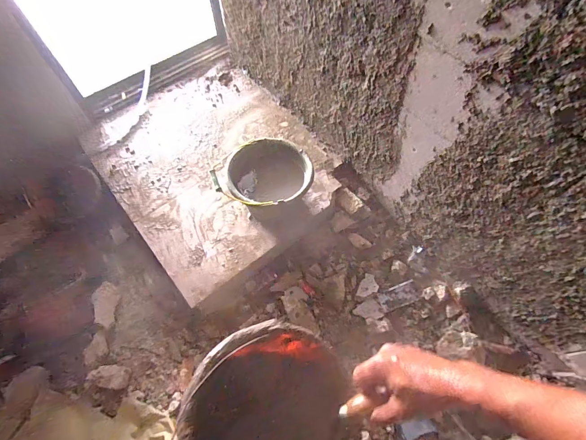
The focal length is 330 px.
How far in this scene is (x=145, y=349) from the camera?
118.6 centimetres

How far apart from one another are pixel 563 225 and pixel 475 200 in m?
0.211

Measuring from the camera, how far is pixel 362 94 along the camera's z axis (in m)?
1.066

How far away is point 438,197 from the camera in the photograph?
1.049 meters

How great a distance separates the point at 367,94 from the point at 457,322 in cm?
86.3

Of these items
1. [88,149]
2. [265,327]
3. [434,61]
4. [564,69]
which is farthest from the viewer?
[88,149]

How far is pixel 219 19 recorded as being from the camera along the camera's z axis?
5.494 feet

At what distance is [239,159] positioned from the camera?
110.9 cm

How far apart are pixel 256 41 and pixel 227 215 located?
78.2 centimetres

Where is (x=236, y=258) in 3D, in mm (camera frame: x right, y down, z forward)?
(-197, 133, 1146)

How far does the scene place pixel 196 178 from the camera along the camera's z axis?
131.4cm

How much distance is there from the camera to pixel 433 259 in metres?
1.254

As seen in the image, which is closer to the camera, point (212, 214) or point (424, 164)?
point (424, 164)

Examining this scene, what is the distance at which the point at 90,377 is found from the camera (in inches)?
42.42

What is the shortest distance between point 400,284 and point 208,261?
71.2 centimetres

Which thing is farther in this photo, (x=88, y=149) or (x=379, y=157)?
(x=88, y=149)

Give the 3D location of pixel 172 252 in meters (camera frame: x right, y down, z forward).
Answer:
(-0.421, 0.114, 1.153)

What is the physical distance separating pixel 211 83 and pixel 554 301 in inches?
62.65

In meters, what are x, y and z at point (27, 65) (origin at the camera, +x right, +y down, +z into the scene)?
(-0.962, -0.558, 1.195)

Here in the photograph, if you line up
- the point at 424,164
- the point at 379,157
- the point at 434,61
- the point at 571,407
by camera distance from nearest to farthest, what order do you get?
1. the point at 571,407
2. the point at 434,61
3. the point at 424,164
4. the point at 379,157

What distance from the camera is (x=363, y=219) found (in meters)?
1.271

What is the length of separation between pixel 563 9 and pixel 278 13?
0.907 metres

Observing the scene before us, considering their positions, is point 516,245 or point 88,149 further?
point 88,149
